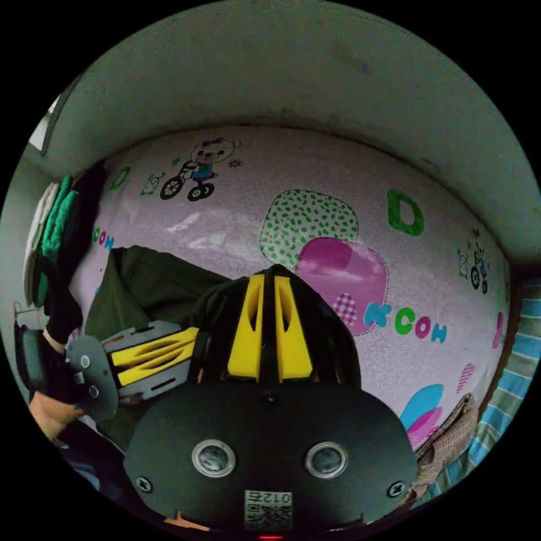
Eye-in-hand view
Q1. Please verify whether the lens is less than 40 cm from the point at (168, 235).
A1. Yes.

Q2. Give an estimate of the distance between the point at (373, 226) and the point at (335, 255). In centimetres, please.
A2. 6.8

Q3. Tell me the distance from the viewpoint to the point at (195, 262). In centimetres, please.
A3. 17.5

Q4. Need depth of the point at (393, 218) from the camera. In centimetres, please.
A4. 16.2

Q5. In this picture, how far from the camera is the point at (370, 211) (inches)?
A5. 6.5

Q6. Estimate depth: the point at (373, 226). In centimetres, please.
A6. 16.3

